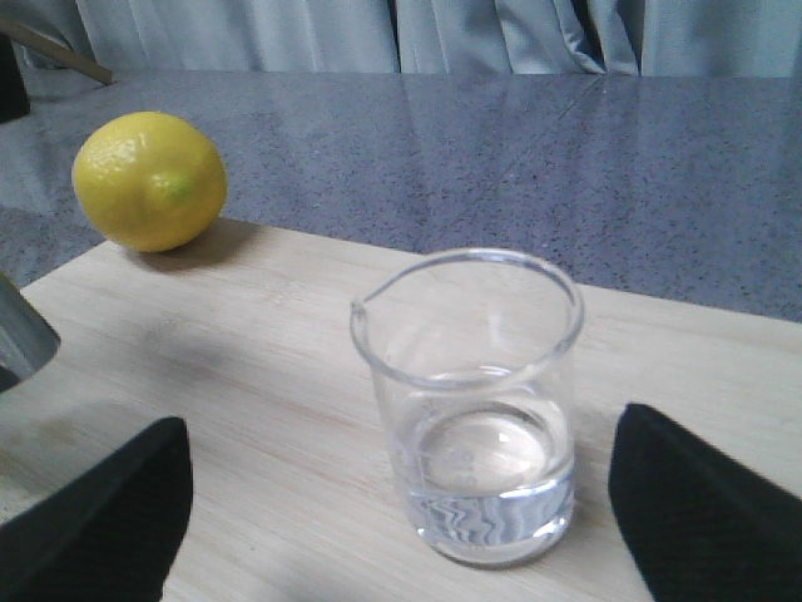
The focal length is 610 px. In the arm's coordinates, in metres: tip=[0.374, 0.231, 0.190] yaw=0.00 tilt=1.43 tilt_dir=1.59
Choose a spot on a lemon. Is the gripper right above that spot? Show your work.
Lemon: pixel (148, 174)
Spot straight below the gripper: (437, 592)
Gap right in the image ≈ -0.104 m
Gap up in the image ≈ 0.166 m
Image right, in the arm's axes = (cos(yaw), sin(yaw)) = (cos(0.00), sin(0.00)) = (1.000, 0.000)
Image up, in the arm's axes = (-sin(yaw), cos(yaw)) = (0.000, 1.000)
Move = gap right · image right + gap up · image up = -0.104 · (1.000, 0.000) + 0.166 · (0.000, 1.000) = (-0.104, 0.166) m
New position = tip + move = (0.374, 0.231) + (-0.104, 0.166) = (0.270, 0.397) m
Length of the move = √((-0.104)² + 0.166²) = 0.196 m
Lined up (within 0.02 m)? 0.196 ≥ 0.02, so no
